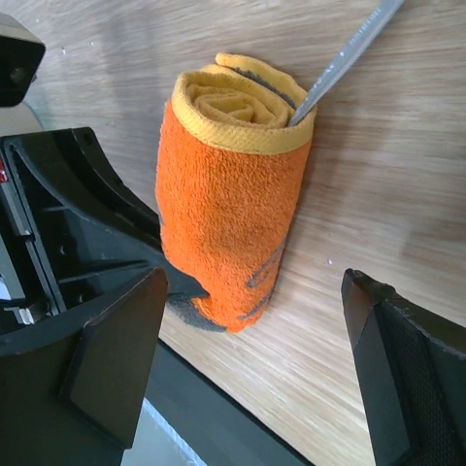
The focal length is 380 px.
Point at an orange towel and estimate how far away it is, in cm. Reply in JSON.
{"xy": [231, 162], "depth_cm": 13.6}
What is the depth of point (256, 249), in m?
0.169
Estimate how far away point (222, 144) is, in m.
0.132
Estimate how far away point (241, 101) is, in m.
0.152
